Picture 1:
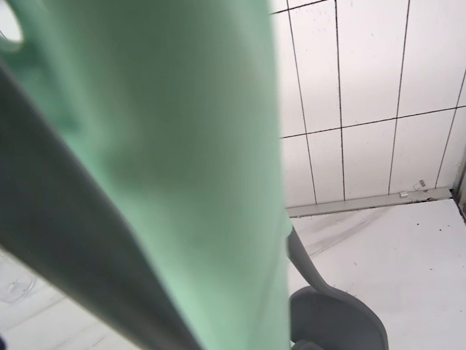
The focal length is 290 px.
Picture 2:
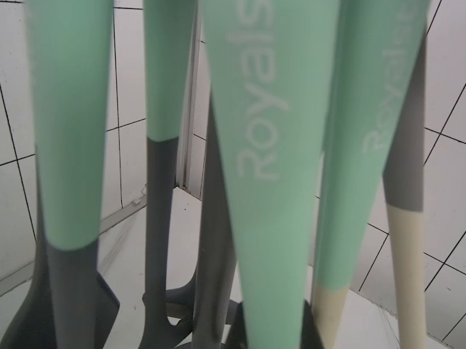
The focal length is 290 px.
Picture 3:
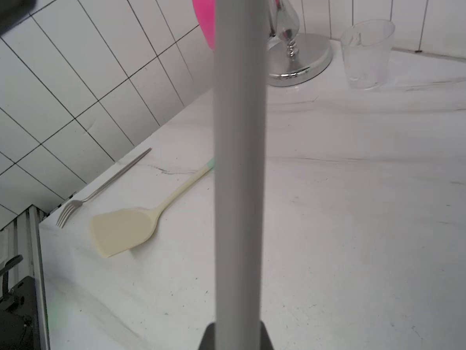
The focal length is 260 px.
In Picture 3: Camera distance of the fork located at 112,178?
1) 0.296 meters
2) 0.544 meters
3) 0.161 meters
2
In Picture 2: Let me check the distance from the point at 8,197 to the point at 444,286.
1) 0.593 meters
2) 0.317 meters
1
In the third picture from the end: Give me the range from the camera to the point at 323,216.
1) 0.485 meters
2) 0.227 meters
1
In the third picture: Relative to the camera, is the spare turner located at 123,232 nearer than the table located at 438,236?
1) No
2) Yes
1
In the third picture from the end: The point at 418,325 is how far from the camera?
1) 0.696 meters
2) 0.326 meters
2
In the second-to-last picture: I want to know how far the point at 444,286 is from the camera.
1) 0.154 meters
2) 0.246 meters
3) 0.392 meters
3
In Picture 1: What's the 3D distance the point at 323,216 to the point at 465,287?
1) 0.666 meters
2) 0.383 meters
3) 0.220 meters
3
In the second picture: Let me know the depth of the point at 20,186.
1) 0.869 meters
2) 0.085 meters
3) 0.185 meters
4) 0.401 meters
4
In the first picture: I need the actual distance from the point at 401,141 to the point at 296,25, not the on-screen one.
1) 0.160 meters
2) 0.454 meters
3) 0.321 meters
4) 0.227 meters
4
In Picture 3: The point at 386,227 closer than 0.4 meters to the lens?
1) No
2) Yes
2
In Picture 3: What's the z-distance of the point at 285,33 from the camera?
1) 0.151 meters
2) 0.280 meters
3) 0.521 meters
3
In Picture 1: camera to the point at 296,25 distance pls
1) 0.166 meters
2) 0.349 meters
2
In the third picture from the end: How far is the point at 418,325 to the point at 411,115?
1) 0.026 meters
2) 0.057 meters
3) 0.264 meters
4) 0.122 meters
3
